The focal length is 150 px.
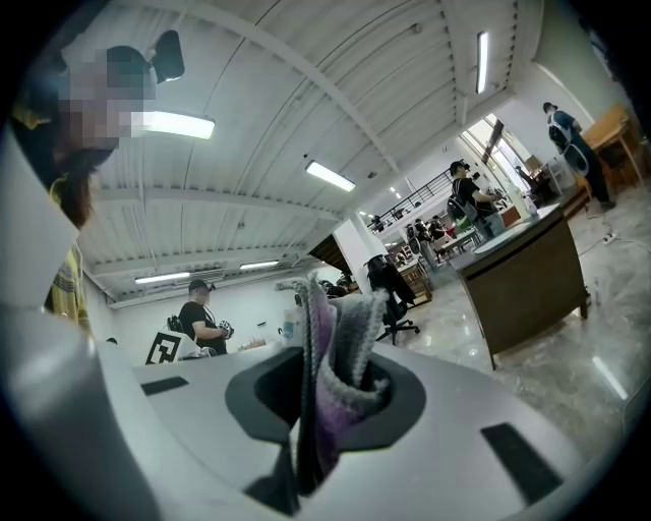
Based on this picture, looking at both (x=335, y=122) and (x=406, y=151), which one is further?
(x=406, y=151)

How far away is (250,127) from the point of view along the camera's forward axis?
49.75 inches

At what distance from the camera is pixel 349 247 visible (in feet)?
14.596

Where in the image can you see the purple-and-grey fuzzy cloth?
(342, 382)

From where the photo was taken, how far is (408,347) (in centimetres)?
149.5

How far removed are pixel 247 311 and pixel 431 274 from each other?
201.04 inches

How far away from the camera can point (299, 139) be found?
169.5 cm

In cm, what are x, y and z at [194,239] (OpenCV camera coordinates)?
(-247.9, -37.9, 232.6)

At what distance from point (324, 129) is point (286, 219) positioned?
2013 millimetres

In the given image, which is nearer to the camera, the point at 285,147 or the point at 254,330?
the point at 285,147

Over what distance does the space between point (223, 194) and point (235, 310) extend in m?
3.449

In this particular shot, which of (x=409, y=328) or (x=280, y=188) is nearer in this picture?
(x=409, y=328)

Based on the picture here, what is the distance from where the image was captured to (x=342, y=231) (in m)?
4.526

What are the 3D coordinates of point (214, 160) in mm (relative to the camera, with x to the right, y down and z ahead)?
(-1341, -1179, 1377)

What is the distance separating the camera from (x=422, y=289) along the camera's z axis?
2.723 m

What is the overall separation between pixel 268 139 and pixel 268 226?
6.321 feet

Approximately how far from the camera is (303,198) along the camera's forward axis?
2938mm

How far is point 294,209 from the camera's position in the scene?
2.933 meters
